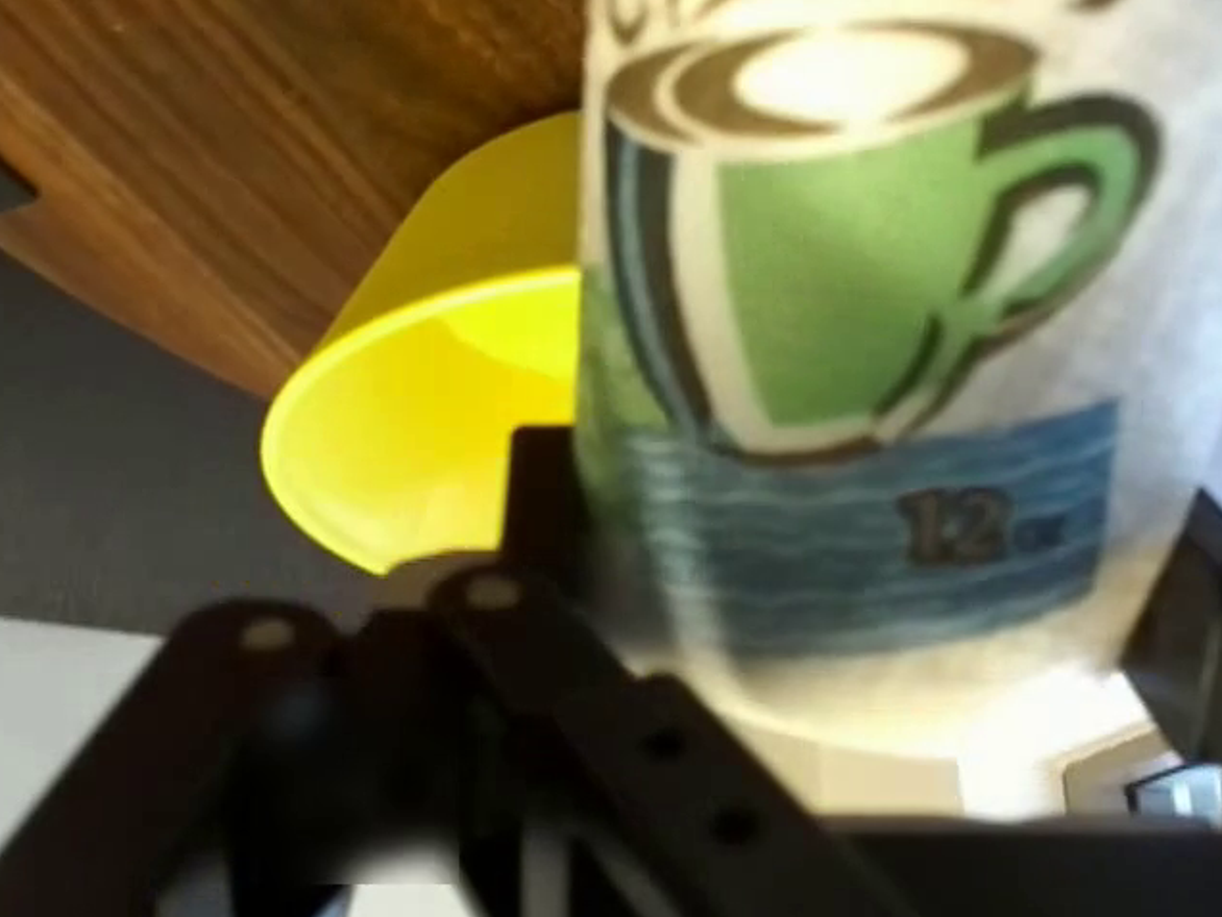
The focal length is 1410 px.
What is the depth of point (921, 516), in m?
0.126
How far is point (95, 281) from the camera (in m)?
0.371
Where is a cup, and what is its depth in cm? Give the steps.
Location: (852, 247)
Opposite edges: (611, 260), (1132, 218)
Size in the image = √((1132 − 611)² + (260 − 218)²) = 523 px
Physical size ≈ 4.3 cm
Distance = focal length × physical size / size in the image = 1410 × 4.3 / 523 = 11.6 cm
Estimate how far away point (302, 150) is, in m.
0.321
